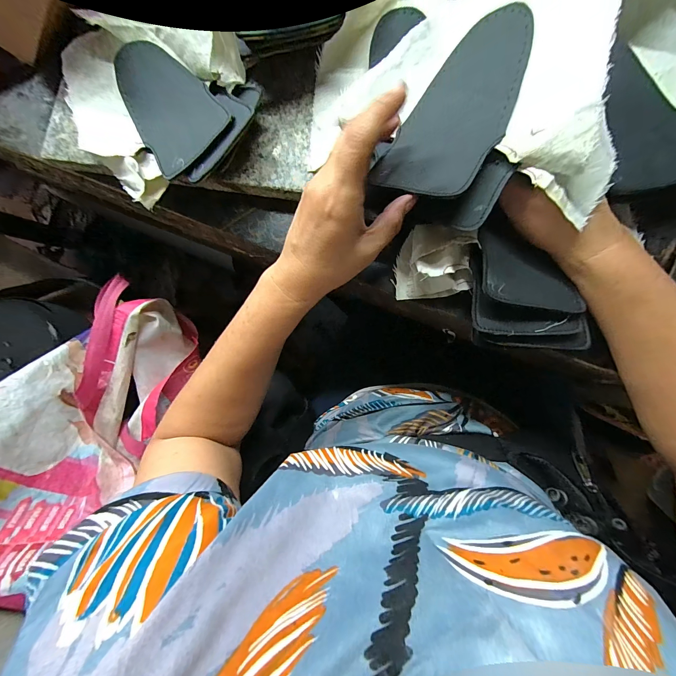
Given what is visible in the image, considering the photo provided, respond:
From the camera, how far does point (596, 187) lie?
0.210m

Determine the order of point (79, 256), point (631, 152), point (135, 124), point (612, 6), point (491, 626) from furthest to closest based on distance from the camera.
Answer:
1. point (79, 256)
2. point (135, 124)
3. point (631, 152)
4. point (612, 6)
5. point (491, 626)

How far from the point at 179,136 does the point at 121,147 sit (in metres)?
0.059

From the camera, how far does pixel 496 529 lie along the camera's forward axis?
201 mm

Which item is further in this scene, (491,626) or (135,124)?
(135,124)

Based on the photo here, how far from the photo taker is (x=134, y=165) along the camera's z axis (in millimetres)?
276

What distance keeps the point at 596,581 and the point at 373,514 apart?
0.133 meters

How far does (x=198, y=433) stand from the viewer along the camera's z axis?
27.2 cm

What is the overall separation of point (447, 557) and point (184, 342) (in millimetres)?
471

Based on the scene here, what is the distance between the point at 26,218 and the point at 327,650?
1603mm

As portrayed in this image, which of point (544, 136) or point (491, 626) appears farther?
point (544, 136)

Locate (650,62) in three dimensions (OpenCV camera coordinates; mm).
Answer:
(280, -246, 264)

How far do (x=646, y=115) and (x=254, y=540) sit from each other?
447 millimetres

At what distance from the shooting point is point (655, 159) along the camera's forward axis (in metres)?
0.241

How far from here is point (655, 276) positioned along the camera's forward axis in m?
0.211

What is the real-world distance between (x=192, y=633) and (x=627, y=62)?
20.10 inches

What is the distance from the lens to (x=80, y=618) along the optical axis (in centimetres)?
13.4

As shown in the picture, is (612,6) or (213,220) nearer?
(612,6)

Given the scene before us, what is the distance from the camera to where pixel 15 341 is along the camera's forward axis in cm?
51.9

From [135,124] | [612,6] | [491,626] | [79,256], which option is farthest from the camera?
[79,256]

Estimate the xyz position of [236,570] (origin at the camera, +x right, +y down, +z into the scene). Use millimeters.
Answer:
(-53, 121, 154)

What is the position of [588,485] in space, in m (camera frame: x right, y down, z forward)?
(0.247, 0.146, 0.292)

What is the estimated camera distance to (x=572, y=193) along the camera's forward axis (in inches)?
8.18
